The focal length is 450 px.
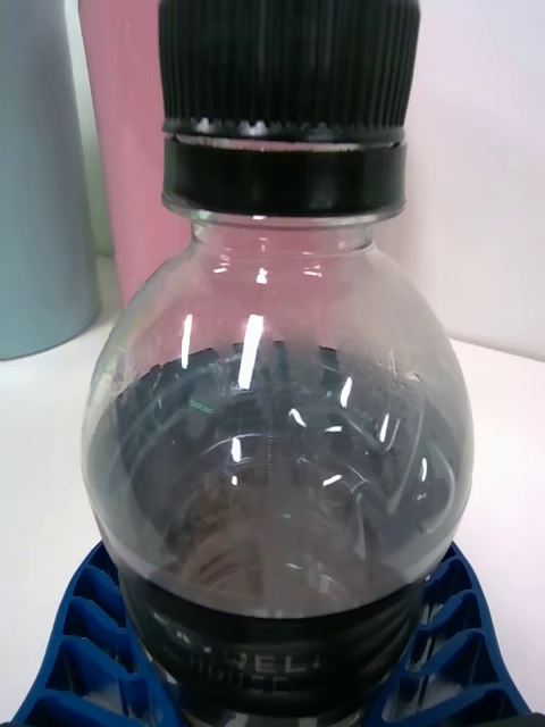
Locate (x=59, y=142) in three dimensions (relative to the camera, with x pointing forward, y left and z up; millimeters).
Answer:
(282, 133, 143)

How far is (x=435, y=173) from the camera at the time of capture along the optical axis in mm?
323

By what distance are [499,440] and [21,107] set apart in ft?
1.148

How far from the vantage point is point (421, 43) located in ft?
0.939

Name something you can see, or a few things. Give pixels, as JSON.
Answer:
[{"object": "bottle", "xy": [279, 432]}]

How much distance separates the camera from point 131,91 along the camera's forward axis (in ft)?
0.620

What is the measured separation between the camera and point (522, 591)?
0.202 meters

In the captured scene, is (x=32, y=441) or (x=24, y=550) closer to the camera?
(x=24, y=550)

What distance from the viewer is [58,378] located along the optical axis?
305 millimetres

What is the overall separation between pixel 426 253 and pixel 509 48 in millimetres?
137

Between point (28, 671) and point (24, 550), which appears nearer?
point (28, 671)

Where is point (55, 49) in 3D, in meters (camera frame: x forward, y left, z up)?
(0.260, 0.125, 0.187)

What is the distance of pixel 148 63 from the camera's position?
17.8 centimetres

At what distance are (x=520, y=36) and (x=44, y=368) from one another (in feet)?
1.224

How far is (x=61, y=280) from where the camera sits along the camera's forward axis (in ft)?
1.043

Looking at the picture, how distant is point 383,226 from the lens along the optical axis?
0.355 metres

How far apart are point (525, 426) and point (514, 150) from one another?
0.188 m

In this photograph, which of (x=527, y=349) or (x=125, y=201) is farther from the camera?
(x=527, y=349)
